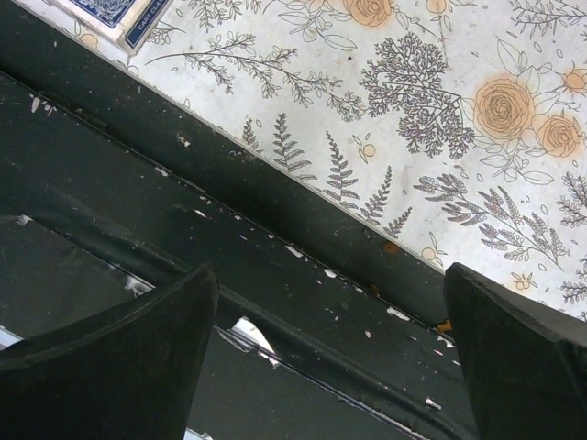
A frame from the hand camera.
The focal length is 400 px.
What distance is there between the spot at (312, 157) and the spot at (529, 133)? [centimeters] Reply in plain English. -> The vector from the spot at (312, 157) to the spot at (529, 133) has a length of 13.9 centimeters.
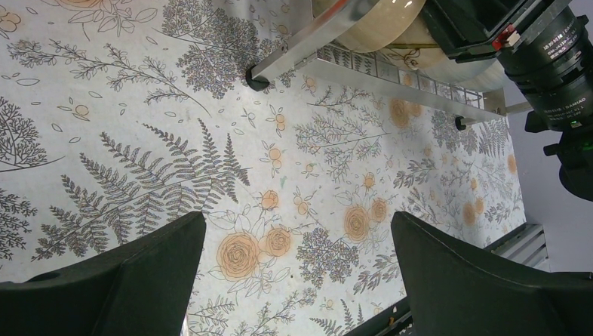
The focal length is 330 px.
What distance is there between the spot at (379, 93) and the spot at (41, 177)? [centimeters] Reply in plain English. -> The vector from the spot at (379, 93) to the spot at (41, 177) has a length of 35.3 centimeters.
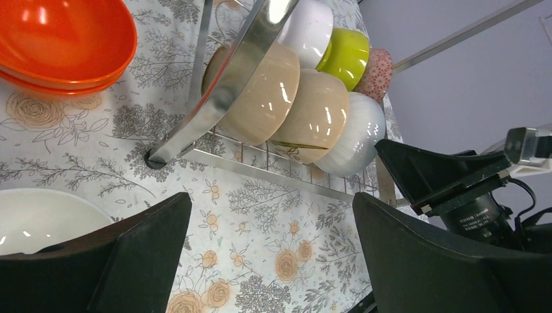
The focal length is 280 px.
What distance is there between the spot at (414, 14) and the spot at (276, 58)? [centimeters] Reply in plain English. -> The vector from the spot at (414, 14) to the spot at (276, 58) has a length of 66.3 centimeters.
